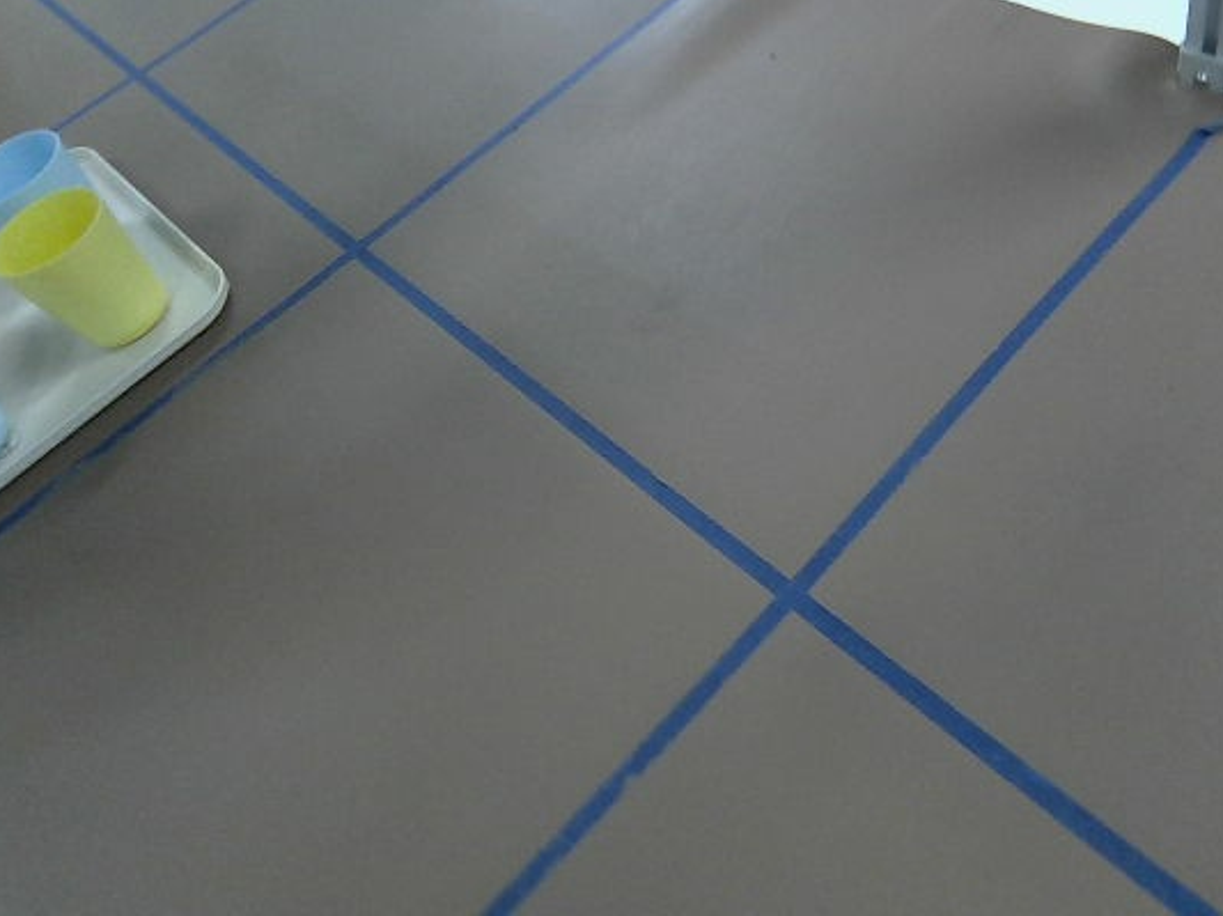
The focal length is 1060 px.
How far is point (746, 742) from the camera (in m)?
0.434
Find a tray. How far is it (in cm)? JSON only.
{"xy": [51, 377], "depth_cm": 69.4}
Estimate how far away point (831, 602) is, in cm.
46.3
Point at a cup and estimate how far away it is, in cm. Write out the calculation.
Location: (122, 301)
Opposite edges: (20, 211), (143, 334)
Size in the image = √((143 − 20)² + (334 − 211)²) = 174 px
Actual size ≈ 10.6 cm
Distance from the camera = focal length × actual size / size in the image = 1060 × 10.6 / 174 = 64.6 cm
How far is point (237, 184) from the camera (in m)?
0.788
